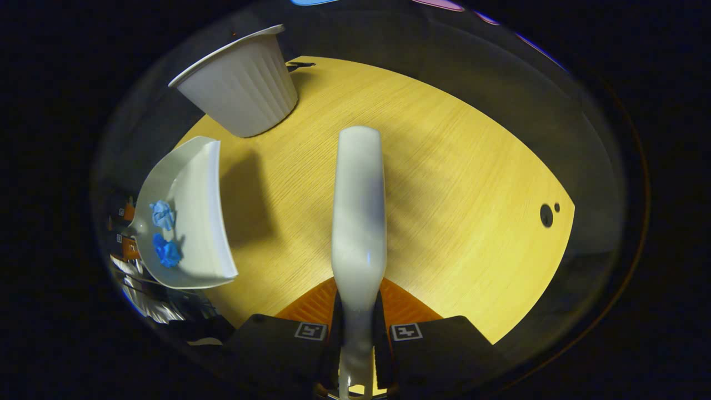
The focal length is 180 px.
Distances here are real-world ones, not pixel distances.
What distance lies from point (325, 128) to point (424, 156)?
0.469 feet

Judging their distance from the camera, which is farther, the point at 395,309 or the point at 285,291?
the point at 285,291

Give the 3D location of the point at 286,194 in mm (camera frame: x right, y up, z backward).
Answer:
(-90, 15, -217)

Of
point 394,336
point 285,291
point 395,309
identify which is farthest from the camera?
point 285,291

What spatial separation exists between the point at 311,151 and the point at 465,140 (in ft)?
0.741

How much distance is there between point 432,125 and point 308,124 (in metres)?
0.184

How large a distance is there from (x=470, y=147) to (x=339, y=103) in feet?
0.705

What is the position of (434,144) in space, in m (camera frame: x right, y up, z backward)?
(0.107, 0.094, -0.216)

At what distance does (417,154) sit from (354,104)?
132mm

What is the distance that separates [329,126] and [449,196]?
0.643 feet

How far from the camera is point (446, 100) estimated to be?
22.7cm

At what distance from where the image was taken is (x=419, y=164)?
8.37 inches

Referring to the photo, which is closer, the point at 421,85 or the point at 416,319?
the point at 416,319

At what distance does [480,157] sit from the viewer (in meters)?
0.209

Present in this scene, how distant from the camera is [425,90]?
0.233 metres

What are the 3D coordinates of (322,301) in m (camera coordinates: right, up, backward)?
(-0.023, -0.075, -0.102)

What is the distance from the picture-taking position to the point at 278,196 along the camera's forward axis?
217 millimetres

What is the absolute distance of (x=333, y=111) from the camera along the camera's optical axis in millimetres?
233

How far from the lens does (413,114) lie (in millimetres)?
226

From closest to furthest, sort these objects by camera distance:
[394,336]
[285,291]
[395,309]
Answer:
[394,336] → [395,309] → [285,291]

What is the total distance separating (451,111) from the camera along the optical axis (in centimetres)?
22.4

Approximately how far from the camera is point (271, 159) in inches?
8.92

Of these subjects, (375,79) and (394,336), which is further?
(375,79)
